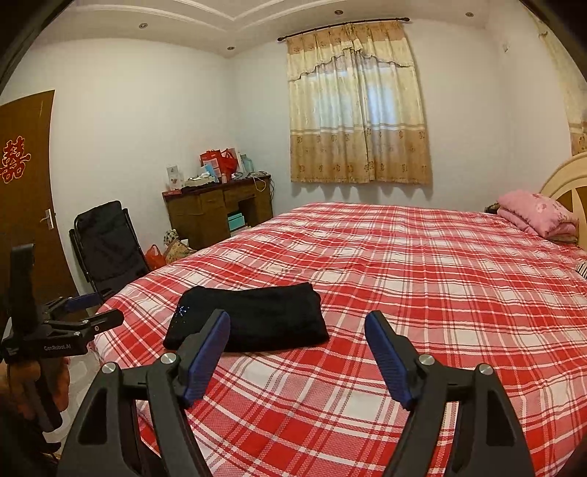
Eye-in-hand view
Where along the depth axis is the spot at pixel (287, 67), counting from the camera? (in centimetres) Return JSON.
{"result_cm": 203.0}

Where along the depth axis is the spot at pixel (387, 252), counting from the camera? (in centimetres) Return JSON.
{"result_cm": 68.5}

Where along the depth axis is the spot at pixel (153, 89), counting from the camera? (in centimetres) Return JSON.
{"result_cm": 160.4}

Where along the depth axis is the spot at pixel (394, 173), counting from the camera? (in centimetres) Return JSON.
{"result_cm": 200.6}

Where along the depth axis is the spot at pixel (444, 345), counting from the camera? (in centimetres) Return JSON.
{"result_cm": 30.0}

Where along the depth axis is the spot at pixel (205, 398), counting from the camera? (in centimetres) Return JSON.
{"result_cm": 26.8}

